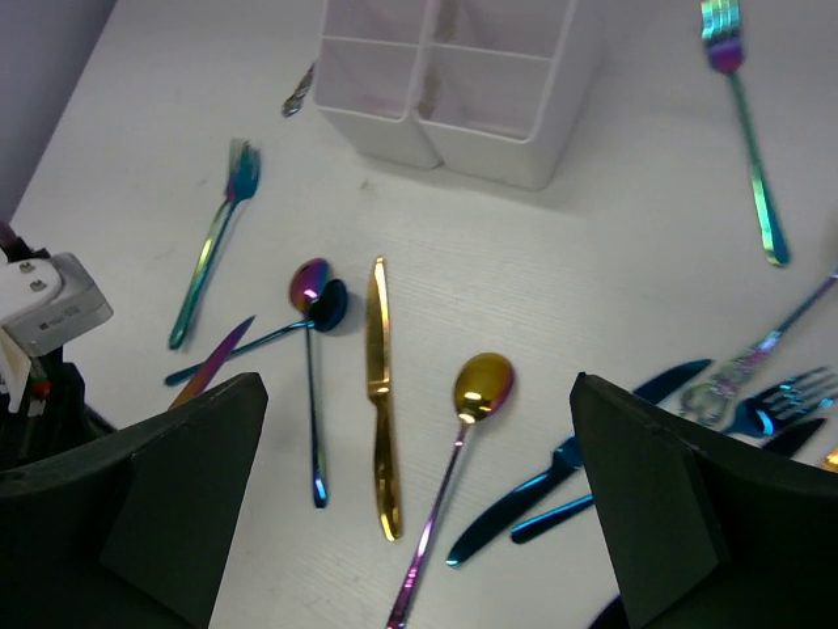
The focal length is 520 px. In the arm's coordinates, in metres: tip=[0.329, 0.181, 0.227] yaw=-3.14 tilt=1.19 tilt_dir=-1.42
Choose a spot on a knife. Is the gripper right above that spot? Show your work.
Knife: pixel (385, 471)
Where the gripper would land: (532, 436)
Error right in the picture ~ -0.108 m
Error up in the picture ~ -0.022 m
Picture right, in the arm's axes = (cos(yaw), sin(yaw)) = (cos(-3.14), sin(-3.14)) = (-1.000, -0.002)
Picture up, in the arm's axes = (-sin(yaw), cos(yaw)) = (0.002, -1.000)
Move = error right * picture right + error up * picture up = -0.108 * (-1.000, -0.002) + (-0.022) * (0.002, -1.000) = (0.108, 0.022) m
Goal = tip + move = (0.329, 0.181) + (0.108, 0.022) = (0.437, 0.203) m
Length of the move = sqrt(0.108**2 + 0.022**2) = 0.110 m
Lined up (within 0.02 m)? 0.110 >= 0.02, so no
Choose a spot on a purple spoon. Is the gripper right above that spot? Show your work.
Purple spoon: pixel (487, 376)
Where the gripper would land: (532, 436)
Error right in the picture ~ -0.027 m
Error up in the picture ~ 0.041 m
Picture right, in the arm's axes = (cos(yaw), sin(yaw)) = (cos(-3.14), sin(-3.14)) = (-1.000, -0.002)
Picture up, in the arm's axes = (-sin(yaw), cos(yaw)) = (0.002, -1.000)
Move = error right * picture right + error up * picture up = -0.027 * (-1.000, -0.002) + 0.041 * (0.002, -1.000) = (0.027, -0.041) m
Goal = tip + move = (0.329, 0.181) + (0.027, -0.041) = (0.356, 0.140) m
Length of the move = sqrt(0.027**2 + (-0.041)**2) = 0.049 m
Lined up (within 0.02 m)? 0.049 >= 0.02, so no
